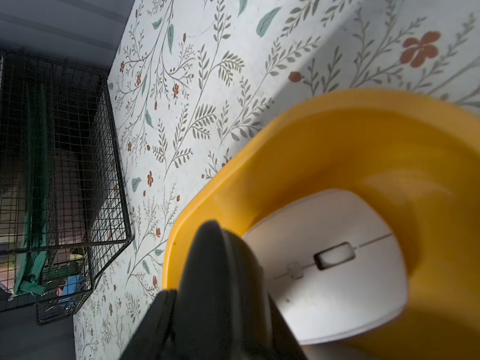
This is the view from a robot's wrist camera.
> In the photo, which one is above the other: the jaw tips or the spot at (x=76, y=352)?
The jaw tips appear above the spot at (x=76, y=352) in the photo.
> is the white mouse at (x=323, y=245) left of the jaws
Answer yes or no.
No
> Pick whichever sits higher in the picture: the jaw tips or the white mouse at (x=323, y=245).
In the picture, the white mouse at (x=323, y=245) appears higher than the jaw tips.
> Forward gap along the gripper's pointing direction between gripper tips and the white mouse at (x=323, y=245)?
Close to 2.9 centimeters.
